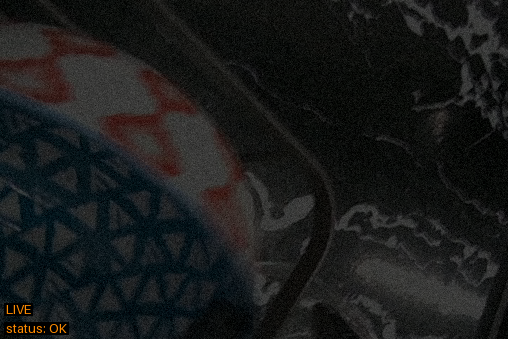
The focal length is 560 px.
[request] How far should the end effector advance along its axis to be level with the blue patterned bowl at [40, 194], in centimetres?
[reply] 3 cm
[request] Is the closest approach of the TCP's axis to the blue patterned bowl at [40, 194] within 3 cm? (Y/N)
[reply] N
